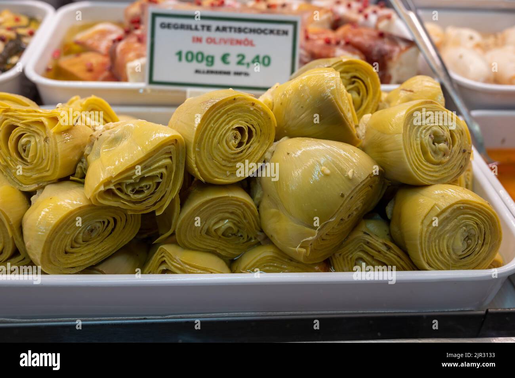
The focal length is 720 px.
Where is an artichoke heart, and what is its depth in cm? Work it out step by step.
Pixel: (317, 195)
Opposite edges: (275, 244), (357, 148)
Size in pixels = sqrt((357 - 275)^2 + (244 - 148)^2) = 126 px
Real size: about 6.1 cm
Distance from the camera = focal length * real size / size in pixels = 720 * 6.1 / 126 = 34.9 cm
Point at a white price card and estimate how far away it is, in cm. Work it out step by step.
Pixel: (220, 49)
Opposite edges: (147, 48), (298, 50)
Size in pixels = sqrt((298 - 147)^2 + (50 - 48)^2) = 151 px
Real size: about 10.0 cm
Distance from the camera = focal length * real size / size in pixels = 720 * 10.0 / 151 = 47.7 cm
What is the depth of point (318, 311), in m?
0.37
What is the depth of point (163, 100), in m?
0.52
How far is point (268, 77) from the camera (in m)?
0.48
